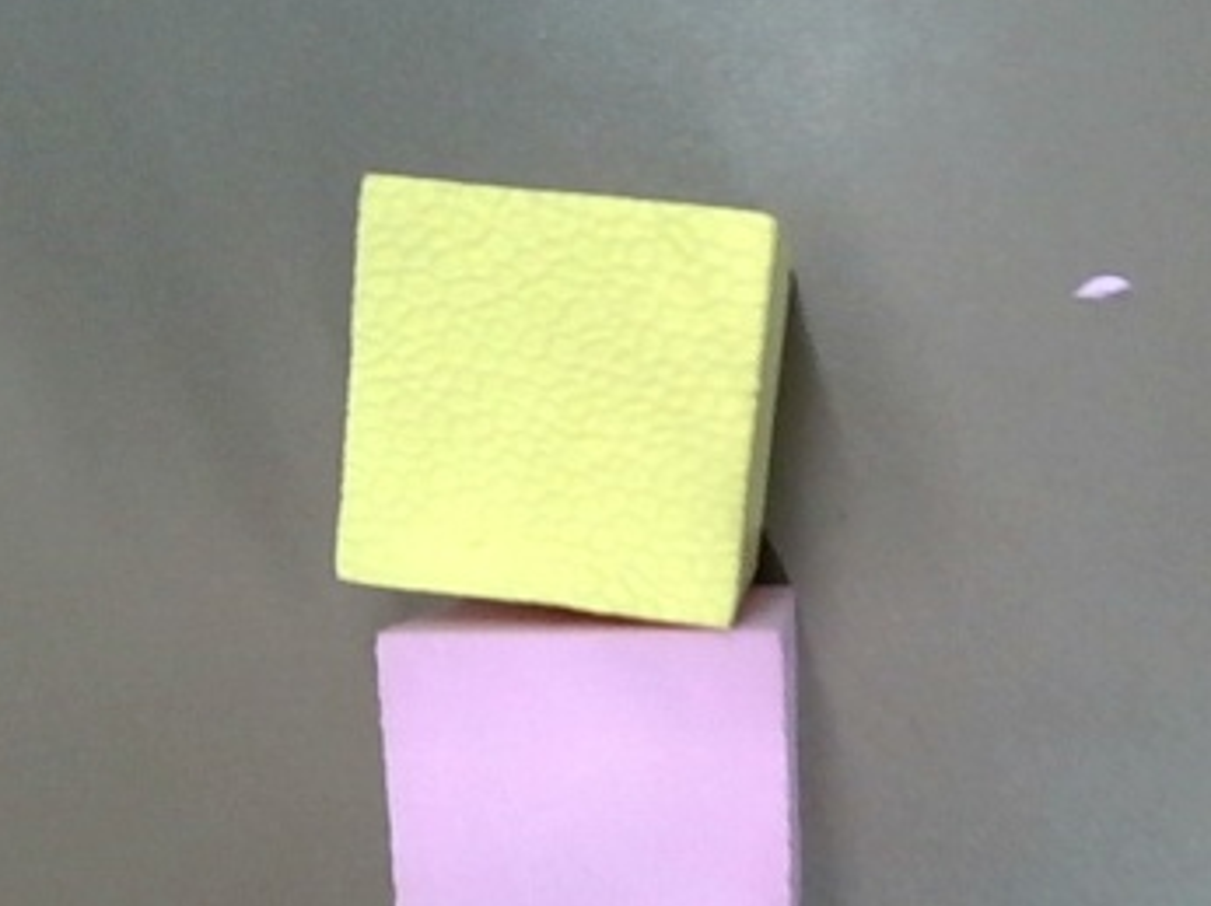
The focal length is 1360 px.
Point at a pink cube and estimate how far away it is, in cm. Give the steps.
Pixel: (596, 809)
Edges: (389, 805), (794, 799)
Apparent size = sqrt((794 - 389)^2 + (805 - 799)^2) = 405 px
Actual size: about 6.3 cm
Distance from the camera = focal length * actual size / apparent size = 1360 * 6.3 / 405 = 21.2 cm
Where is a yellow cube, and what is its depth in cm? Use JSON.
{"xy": [558, 400], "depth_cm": 19.8}
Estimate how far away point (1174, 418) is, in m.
0.250
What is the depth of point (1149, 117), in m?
0.244
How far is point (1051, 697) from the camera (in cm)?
25.9
